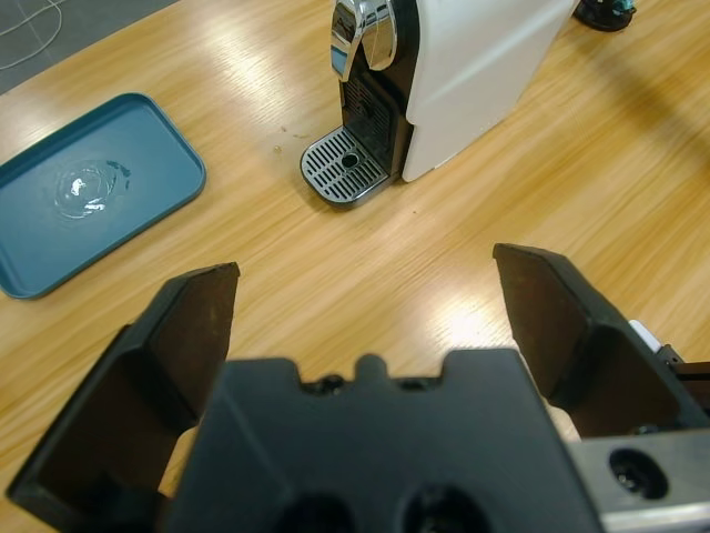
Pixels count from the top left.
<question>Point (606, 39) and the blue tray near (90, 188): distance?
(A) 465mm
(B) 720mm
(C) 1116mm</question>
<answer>B</answer>
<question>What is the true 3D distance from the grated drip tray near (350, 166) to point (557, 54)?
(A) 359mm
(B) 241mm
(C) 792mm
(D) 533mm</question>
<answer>A</answer>
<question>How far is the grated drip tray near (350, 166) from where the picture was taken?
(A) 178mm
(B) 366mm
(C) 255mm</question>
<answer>B</answer>
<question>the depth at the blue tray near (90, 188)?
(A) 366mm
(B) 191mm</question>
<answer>A</answer>
